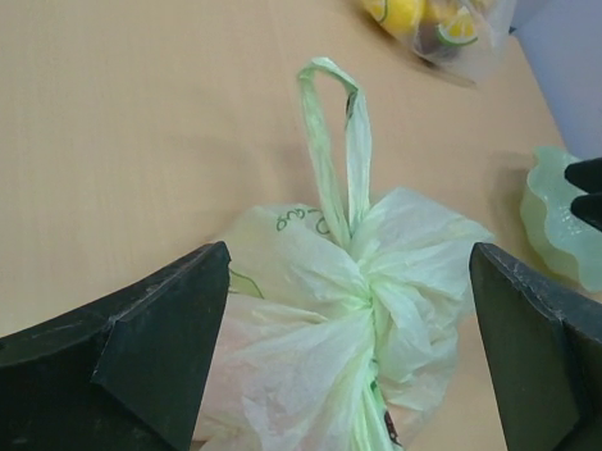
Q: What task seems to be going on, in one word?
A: Grasping
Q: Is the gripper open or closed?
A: Open
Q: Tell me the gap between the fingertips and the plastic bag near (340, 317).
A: approximately 16 centimeters
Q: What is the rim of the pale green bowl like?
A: Wavy, scalloped
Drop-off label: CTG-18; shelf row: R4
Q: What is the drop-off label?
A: CTG-18
